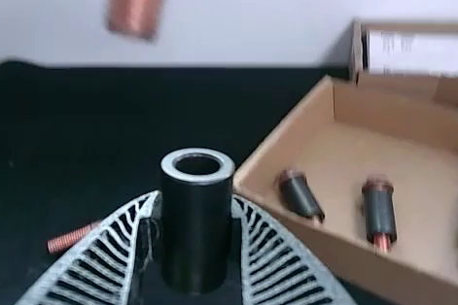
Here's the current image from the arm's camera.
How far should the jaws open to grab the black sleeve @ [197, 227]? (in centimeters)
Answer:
That'd be about 2.0 centimeters.
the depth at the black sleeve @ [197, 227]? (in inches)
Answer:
I'd say 4.6 inches.
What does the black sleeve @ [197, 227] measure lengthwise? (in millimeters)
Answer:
It comes to about 42 millimeters.
